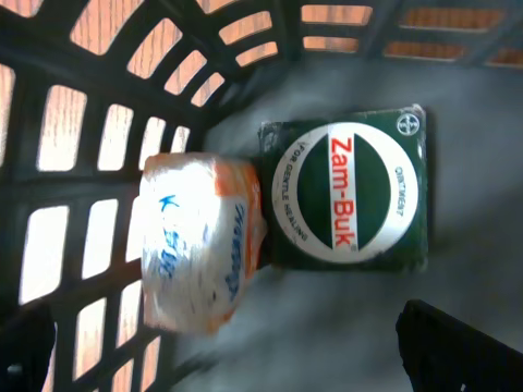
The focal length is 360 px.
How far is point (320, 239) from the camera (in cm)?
15.6
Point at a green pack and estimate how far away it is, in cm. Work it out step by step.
Pixel: (343, 163)
Endpoints: (341, 116), (344, 268)
Apparent size = sqrt((344 - 341)**2 + (268 - 116)**2) = 152 px
Real size ~ 6.6 cm
Distance from the camera = focal length * real size / apparent size = 360 * 6.6 / 152 = 15.6 cm
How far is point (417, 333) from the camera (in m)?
0.09
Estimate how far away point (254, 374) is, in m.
0.18
